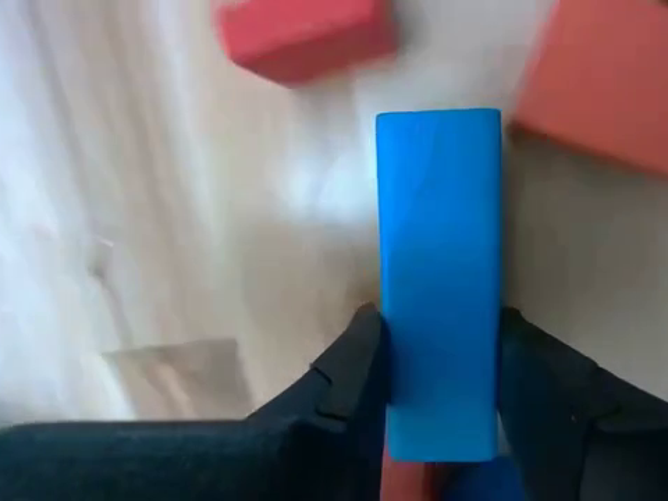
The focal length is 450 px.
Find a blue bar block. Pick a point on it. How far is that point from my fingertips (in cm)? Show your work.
Where the fingertips would meet: at (437, 333), depth ≈ 11.0 cm
Blue bar block: at (439, 146), depth ≈ 8.7 cm
Forward = object depth - fingertip depth = 8.7 - 11.0 = -2.3 cm
Right of the fingertips ≈ -0.2 cm
Down from the fingertips ≈ -4.0 cm
Straight-line distance = sqrt(forward^2 + right^2 + down^2) = sqrt((-2.3)^2 + (-0.2)^2 + (-4.0)^2) = 4.6 cm
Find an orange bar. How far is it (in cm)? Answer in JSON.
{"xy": [667, 89], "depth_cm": 8.5}
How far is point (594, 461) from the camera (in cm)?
5.8
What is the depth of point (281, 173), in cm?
11.1
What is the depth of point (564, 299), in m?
0.11
